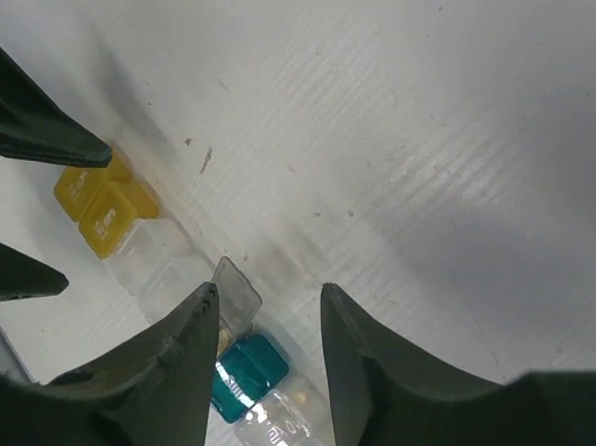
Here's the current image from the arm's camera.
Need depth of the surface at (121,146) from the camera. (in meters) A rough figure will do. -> ~0.27 m
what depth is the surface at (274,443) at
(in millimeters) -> ~218 mm
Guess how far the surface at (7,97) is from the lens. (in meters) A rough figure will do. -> ~0.20 m
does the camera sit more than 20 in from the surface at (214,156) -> no
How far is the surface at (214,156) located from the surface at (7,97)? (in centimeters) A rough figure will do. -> ~10 cm
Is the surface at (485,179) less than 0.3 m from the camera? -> yes
